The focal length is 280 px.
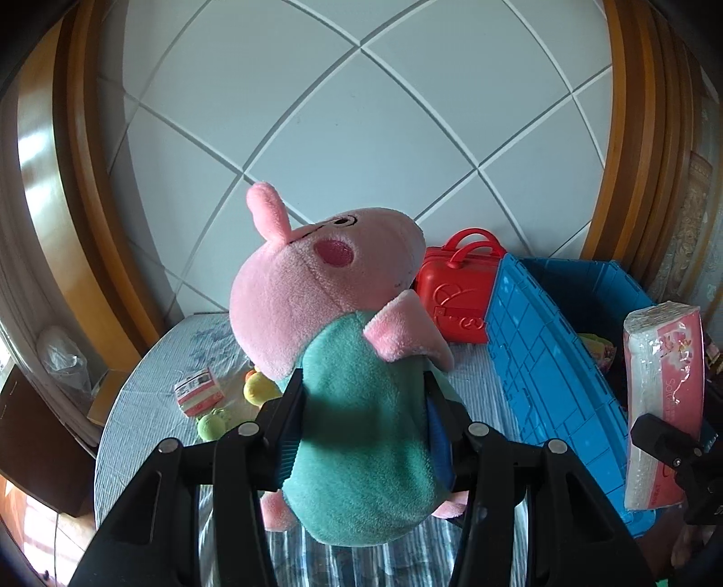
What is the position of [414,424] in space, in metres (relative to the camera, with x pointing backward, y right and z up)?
(-0.096, 0.020, -0.044)

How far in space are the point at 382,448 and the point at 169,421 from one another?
708 millimetres

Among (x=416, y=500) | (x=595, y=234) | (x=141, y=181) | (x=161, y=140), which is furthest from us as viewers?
(x=595, y=234)

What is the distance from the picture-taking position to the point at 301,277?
4.75 inches

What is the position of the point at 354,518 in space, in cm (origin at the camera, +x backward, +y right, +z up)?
(-8.4, -0.3, -8.1)

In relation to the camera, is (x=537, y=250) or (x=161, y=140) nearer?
(x=161, y=140)

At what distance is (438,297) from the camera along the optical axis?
64.0 cm

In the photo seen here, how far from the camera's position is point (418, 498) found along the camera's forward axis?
88 mm

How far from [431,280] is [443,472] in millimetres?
580

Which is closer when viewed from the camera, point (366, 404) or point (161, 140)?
point (366, 404)

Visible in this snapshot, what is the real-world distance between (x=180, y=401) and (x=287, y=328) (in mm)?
612

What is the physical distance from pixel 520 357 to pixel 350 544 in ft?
1.614

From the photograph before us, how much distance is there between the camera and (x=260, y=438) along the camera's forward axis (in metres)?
0.075

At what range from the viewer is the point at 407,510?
87 mm

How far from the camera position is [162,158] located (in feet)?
1.748

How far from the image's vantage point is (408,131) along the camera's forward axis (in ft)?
1.840

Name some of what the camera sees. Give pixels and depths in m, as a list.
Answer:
- pig plush (357, 388): 0.099 m

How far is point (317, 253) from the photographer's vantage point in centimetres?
12.7
